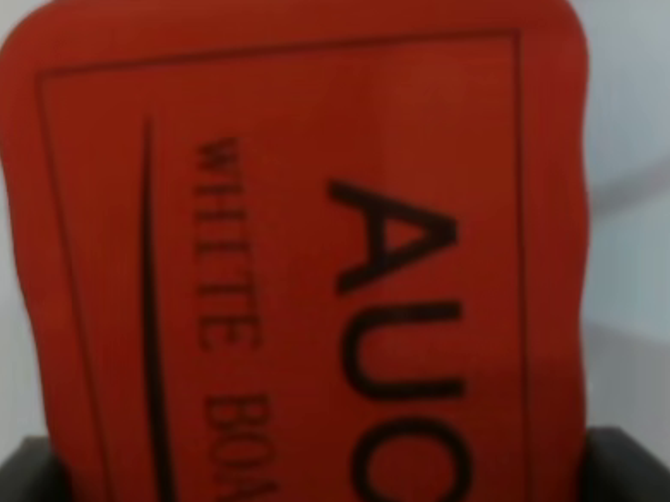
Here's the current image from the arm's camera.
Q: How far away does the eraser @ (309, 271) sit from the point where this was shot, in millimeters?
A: About 102 mm
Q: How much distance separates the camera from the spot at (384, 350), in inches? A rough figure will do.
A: About 4 in
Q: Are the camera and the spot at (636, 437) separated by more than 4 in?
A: Yep
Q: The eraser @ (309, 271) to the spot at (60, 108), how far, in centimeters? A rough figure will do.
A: About 3 cm
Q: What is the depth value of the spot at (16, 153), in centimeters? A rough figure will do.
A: About 10 cm
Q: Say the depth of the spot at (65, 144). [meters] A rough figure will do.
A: About 0.10 m
